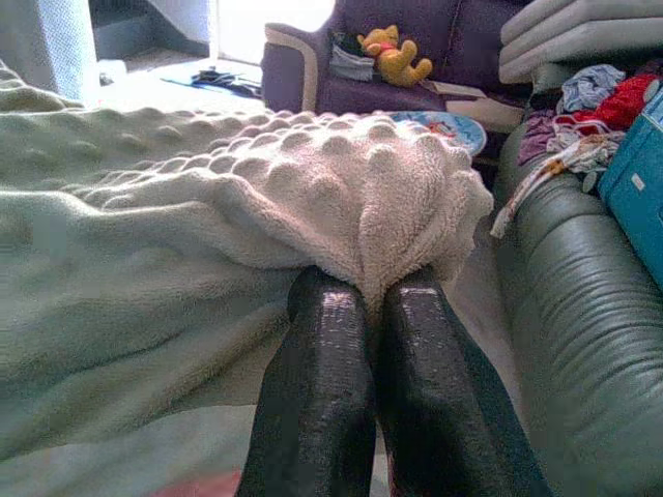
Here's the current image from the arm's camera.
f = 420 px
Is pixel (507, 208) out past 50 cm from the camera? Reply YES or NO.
YES
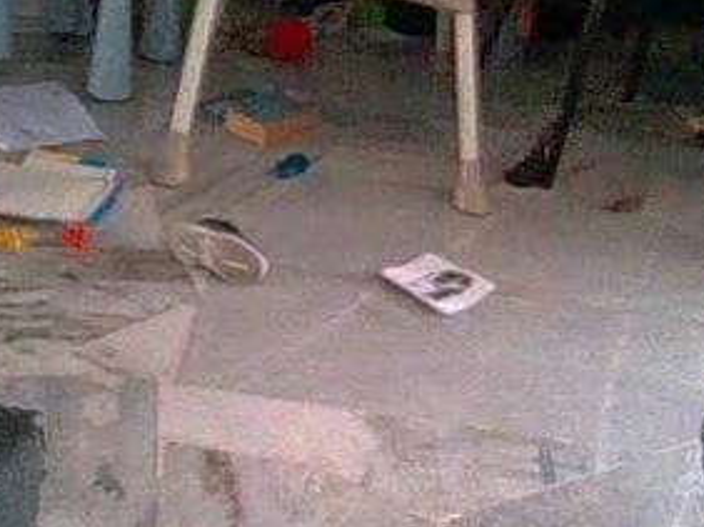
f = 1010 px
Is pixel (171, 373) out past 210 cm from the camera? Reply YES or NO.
NO
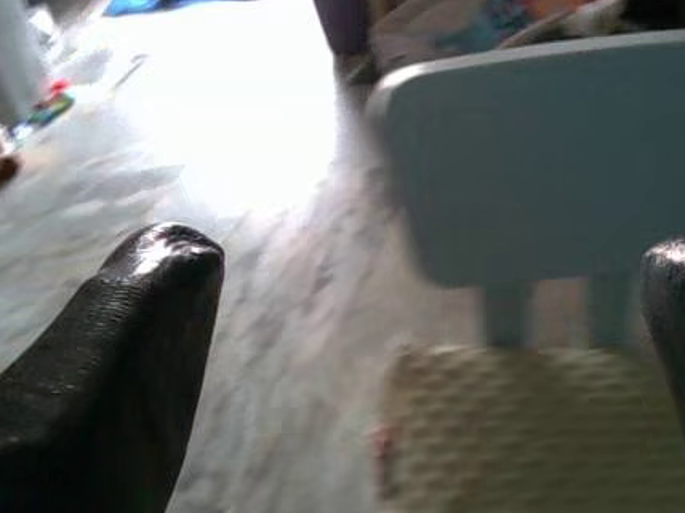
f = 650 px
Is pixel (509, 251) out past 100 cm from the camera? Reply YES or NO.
NO
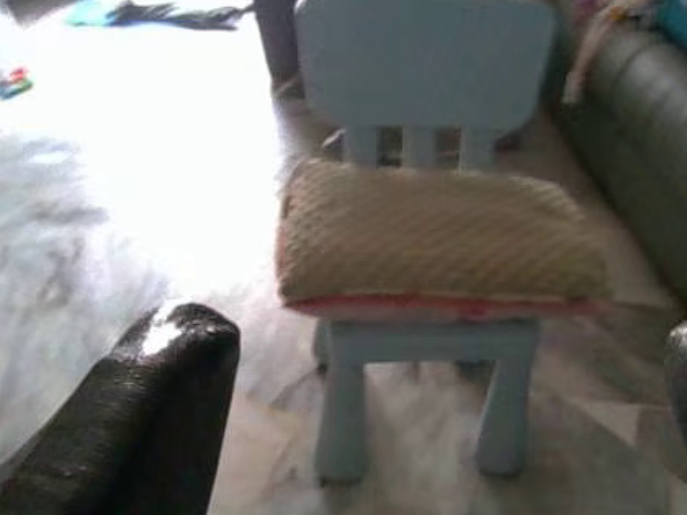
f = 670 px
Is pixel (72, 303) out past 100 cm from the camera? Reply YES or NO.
YES
